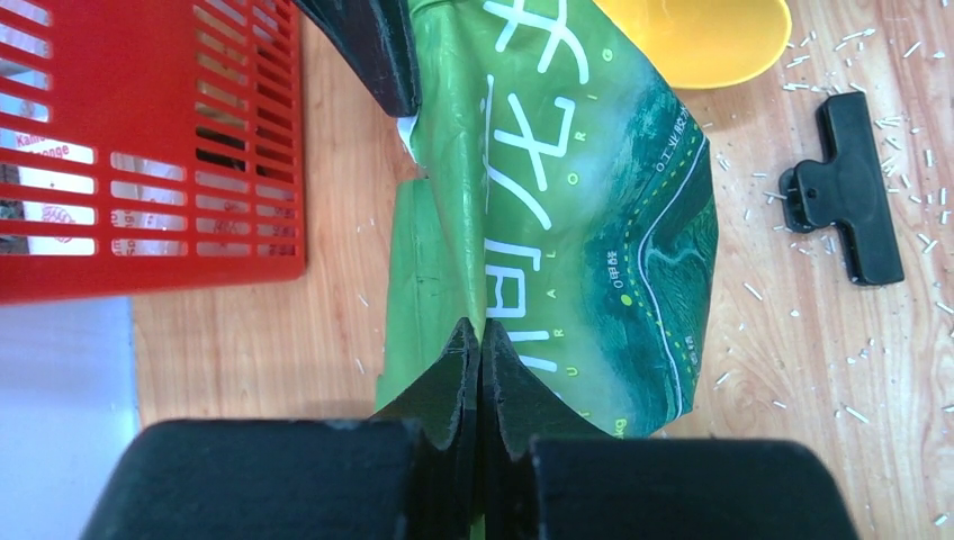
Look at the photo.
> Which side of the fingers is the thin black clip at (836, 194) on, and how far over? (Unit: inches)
7.1in right
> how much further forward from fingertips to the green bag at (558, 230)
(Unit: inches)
about 1.4in
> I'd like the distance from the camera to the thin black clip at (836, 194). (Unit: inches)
about 9.7in
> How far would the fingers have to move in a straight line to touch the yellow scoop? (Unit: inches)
about 8.1in
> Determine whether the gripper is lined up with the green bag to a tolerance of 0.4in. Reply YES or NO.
NO
